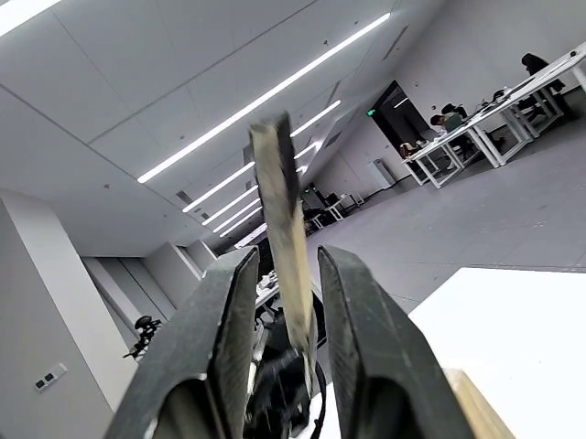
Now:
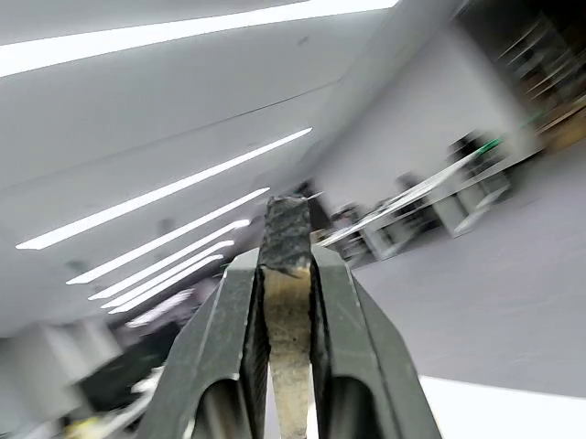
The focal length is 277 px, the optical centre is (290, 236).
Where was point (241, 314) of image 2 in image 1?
on the gripper
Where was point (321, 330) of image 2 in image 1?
on the gripper
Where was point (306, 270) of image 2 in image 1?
moved
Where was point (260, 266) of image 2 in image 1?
on the gripper
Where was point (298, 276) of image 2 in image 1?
moved
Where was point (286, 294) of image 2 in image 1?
moved
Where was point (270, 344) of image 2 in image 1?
on the gripper
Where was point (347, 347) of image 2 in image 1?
on the gripper
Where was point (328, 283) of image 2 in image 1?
on the gripper
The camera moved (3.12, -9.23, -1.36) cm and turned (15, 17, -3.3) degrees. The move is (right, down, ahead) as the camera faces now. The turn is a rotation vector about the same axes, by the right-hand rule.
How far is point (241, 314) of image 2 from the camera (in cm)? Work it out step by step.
Match in image 1: it moves with the camera, so can't triangulate
Depth by eye ≈ 6.4 cm
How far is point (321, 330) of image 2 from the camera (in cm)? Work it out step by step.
Match in image 1: it moves with the camera, so can't triangulate
Depth by eye ≈ 6.1 cm
